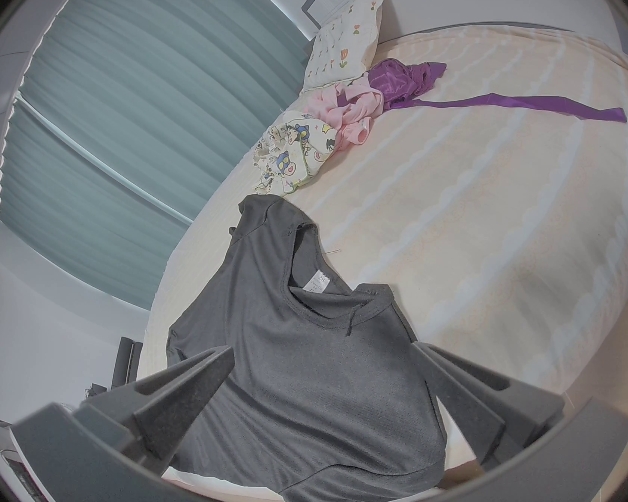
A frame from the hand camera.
### i need the depth for point (368, 314)
Measure in inches. Answer in a sentence.
The distance from the camera to point (368, 314) is 6.4 in.

### How far off is point (438, 129) from whoever took this picture (inches)? Answer in a sentence.
The distance from the camera to point (438, 129) is 8.4 in.

### Is point (415, 280) nearer to the camera than point (184, 206), or the other way round? Answer in a sentence.
Of point (184, 206) and point (415, 280), nearest the camera position is point (415, 280).

### If I'm looking through this camera, how far away is point (154, 322) (inches)? Answer in a sentence.
Measured from the camera, point (154, 322) is 32.4 in away.

### Quick one: depth of point (186, 200) (inches)? Answer in a sentence.
The camera is separated from point (186, 200) by 59.2 in.

